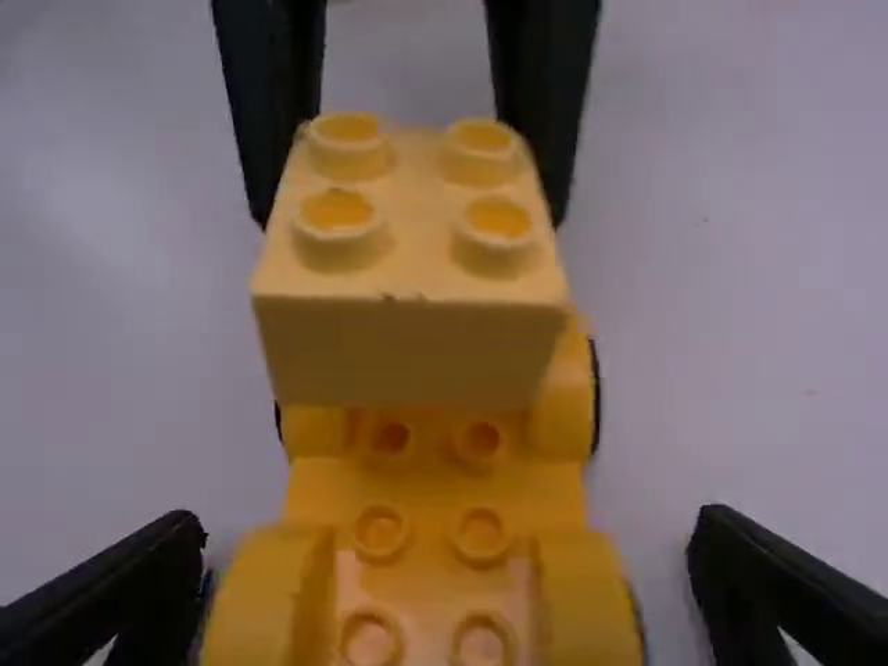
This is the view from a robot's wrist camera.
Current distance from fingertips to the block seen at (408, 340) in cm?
5.1
